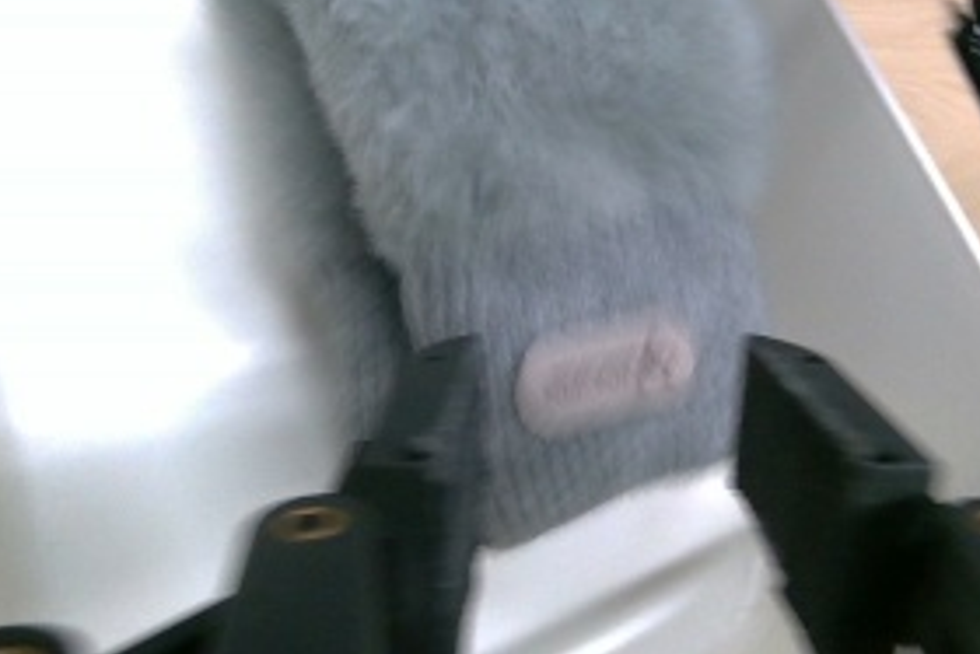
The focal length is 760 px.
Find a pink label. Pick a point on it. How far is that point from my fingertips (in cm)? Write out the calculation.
Where the fingertips would meet: at (611, 400), depth ≈ 11.4 cm
Pink label: at (603, 372), depth ≈ 14.6 cm
Forward = object depth - fingertip depth = 14.6 - 11.4 = 3.2 cm
Right of the fingertips ≈ 0.1 cm
Down from the fingertips ≈ -0.3 cm
Distance = √(forward² + right² + down²) = √(3.2² + 0.1² + (-0.3)²) = 3.2 cm
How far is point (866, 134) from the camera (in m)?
0.185
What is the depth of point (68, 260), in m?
0.177
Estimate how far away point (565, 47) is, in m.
0.168
